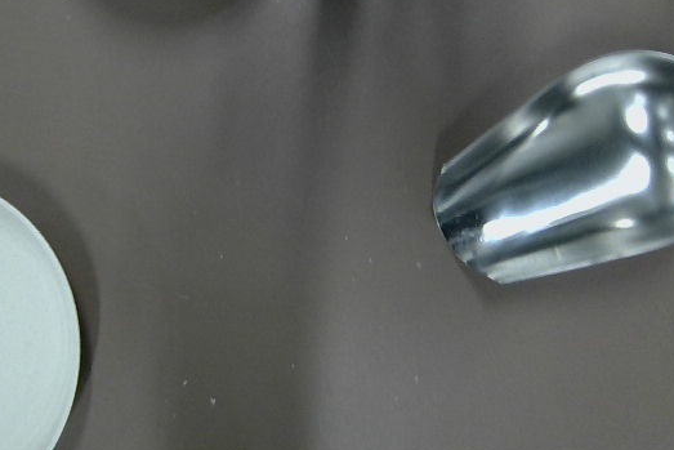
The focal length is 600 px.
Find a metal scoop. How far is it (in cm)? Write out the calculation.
Pixel: (577, 183)
Endpoints: (550, 85), (590, 263)
Apparent size = sqrt((590 - 550)^2 + (263 - 85)^2) = 182 px
Physical size: about 8.9 cm
Distance = focal length * physical size / apparent size = 600 * 8.9 / 182 = 29.3 cm
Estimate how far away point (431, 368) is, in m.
0.314
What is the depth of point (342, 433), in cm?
31.5
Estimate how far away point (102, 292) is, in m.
0.337
